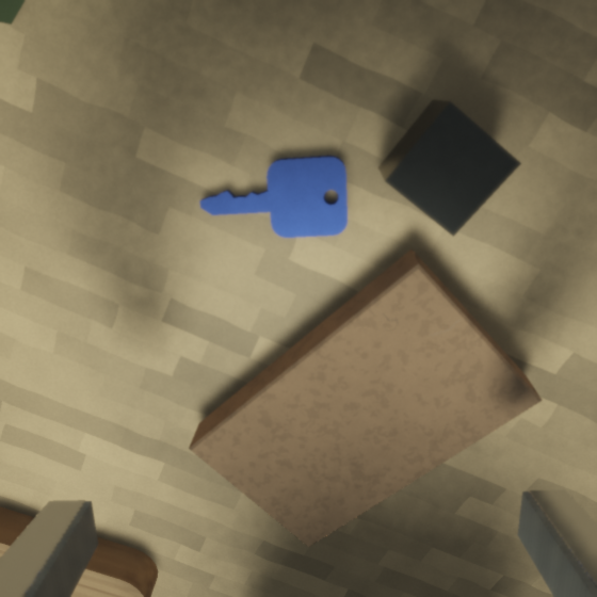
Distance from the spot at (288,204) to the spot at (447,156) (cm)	4.3 cm
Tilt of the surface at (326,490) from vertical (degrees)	90 degrees
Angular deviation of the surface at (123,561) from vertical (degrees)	0 degrees
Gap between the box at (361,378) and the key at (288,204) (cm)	1.7 cm
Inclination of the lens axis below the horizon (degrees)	67 degrees
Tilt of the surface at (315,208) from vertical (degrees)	90 degrees
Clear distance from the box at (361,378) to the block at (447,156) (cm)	1.1 cm
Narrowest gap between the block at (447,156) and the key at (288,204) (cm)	0.8 cm
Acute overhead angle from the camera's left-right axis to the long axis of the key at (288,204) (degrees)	4 degrees
